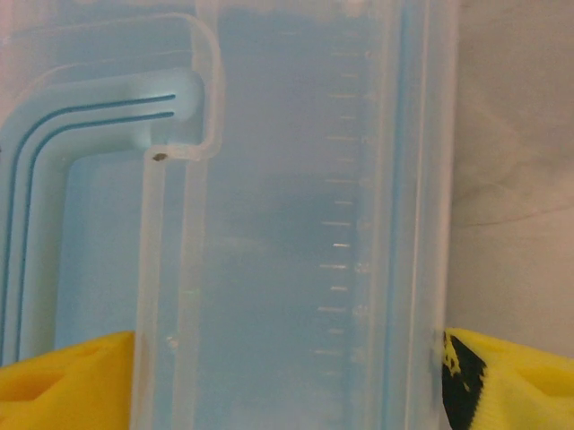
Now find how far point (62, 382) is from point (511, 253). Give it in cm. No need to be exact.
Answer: about 13 cm
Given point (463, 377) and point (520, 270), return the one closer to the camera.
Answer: point (463, 377)
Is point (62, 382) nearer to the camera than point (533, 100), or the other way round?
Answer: point (62, 382)
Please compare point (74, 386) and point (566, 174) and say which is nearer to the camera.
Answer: point (74, 386)
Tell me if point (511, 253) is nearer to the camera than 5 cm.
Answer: nope
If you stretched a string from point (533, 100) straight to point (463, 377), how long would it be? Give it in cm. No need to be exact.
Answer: about 9 cm
